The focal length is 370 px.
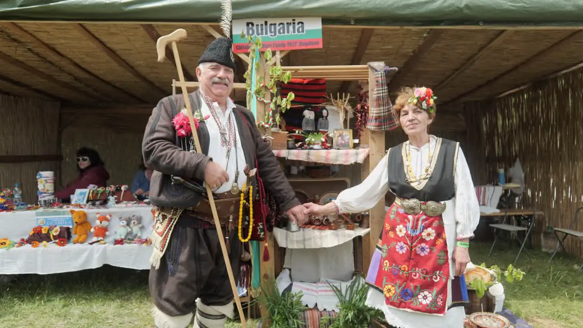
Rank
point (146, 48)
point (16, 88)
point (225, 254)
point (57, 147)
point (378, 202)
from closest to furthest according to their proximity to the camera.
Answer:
point (225, 254) < point (378, 202) < point (146, 48) < point (16, 88) < point (57, 147)

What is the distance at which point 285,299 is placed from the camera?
2.89m

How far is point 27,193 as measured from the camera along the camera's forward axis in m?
6.44

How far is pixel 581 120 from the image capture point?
16.7 ft

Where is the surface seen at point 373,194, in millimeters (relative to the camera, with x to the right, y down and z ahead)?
(562, 211, 2510)

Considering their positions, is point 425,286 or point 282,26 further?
point 282,26

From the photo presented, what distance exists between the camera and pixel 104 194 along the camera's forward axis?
446 centimetres

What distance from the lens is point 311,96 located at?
3.71 m

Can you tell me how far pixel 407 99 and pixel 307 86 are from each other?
1.57m

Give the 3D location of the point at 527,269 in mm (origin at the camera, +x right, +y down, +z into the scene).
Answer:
(3025, 1353, 4688)

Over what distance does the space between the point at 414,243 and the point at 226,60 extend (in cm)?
156

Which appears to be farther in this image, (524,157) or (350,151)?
(524,157)

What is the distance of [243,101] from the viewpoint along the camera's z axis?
289 inches

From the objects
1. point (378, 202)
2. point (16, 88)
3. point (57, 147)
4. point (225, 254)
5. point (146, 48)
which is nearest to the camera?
point (225, 254)

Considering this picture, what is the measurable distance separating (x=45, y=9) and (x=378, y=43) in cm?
320

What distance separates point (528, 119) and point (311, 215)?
5.45 metres

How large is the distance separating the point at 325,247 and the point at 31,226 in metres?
3.26

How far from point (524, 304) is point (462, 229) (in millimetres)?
2111

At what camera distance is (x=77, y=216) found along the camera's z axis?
3922 mm

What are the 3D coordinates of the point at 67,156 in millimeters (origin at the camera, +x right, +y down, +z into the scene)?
(-4994, -157, 8133)

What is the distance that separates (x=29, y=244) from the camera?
387 centimetres

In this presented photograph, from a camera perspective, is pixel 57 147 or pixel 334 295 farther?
pixel 57 147

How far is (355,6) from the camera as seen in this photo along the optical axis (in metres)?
3.07
